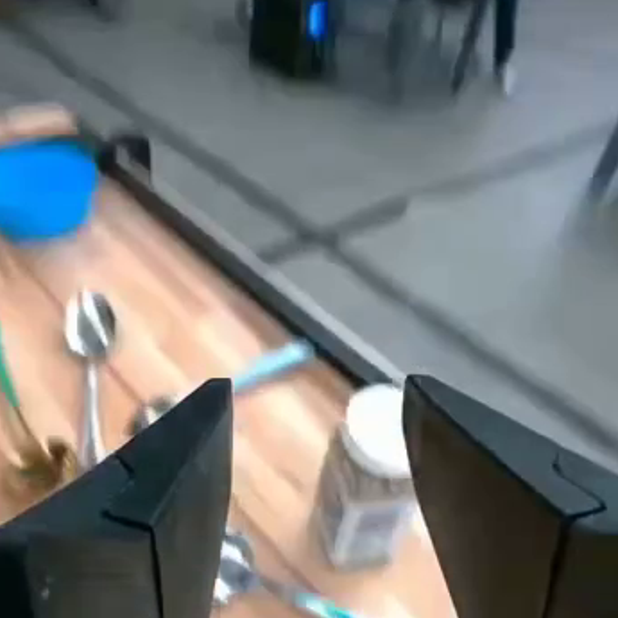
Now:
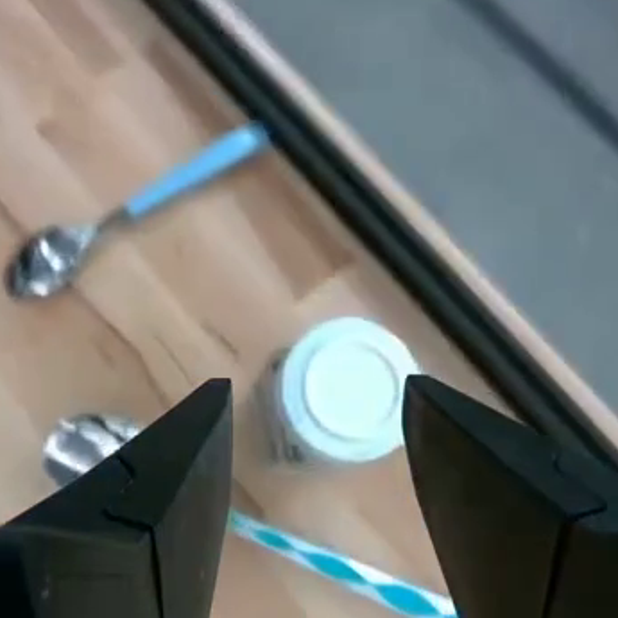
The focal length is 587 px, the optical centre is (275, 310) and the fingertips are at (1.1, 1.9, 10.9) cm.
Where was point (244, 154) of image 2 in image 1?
[295, 360]
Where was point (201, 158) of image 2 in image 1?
[264, 362]
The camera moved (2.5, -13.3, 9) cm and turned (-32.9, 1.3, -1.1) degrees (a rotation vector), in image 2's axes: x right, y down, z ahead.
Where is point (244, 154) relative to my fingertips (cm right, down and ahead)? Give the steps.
Match in image 1: (295, 360)
Lens distortion: small
Corrected for the turn = (295, 360) rotated by (32.9, -1.3, 1.1) degrees = (286, -2)
Disparity in y = -2 - 154 = -156 px
Pixels from centre = -2 - 310 = -312 px
Depth = (focal length · move down - pixels from centre · move ahead) / disparity = (587 · (-13.3) - (-312) · 9) / (-156) = (-7807.1 - (-2808)) / (-156) = -4999.1 / (-156) = 32.0 cm
Right of the camera = (x - centre x) · depth / focal length = (244 - 275) · 32.0 / 587 = -1.7 cm
Down from the camera = (y - centre y) · depth / focal length = (154 - 310) · 32.0 / 587 = -8.5 cm
Offset = (right, down, depth) - fingertips = (-1.7, -8.5, 32.0) - (1.1, 1.9, 10.9) = (-2.8, -10.4, 21.1) cm
Between the fingers? no
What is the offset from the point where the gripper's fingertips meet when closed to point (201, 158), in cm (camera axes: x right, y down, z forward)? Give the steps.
Match in image 1: (264, 362)
Lens distortion: small
Corrected for the turn = (264, 362) rotated by (32.9, -1.3, 1.1) degrees = (251, 0)
Disparity in y = 0 - 158 = -158 px
Pixels from centre = 0 - 310 = -310 px
Depth = (focal length · move down - pixels from centre · move ahead) / disparity = (587 · (-13.3) - (-310) · 9) / (-158) = (-7807.1 - (-2790)) / (-158) = -5017.1 / (-158) = 31.8 cm
Right of the camera = (x - centre x) · depth / focal length = (201 - 275) · 31.8 / 587 = -4.0 cm
Down from the camera = (y - centre y) · depth / focal length = (158 - 310) · 31.8 / 587 = -8.2 cm
Offset = (right, down, depth) - fingertips = (-4.0, -8.2, 31.8) - (1.1, 1.9, 10.9) = (-5.1, -10.1, 20.9) cm
Between the fingers? no
